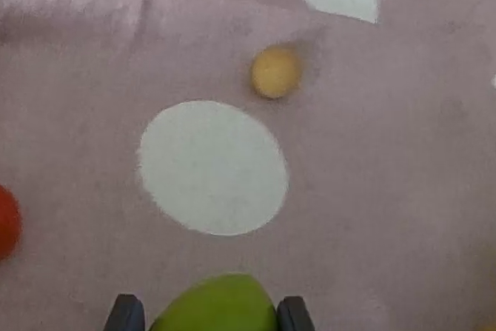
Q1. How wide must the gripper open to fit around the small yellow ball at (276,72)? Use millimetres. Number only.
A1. 26

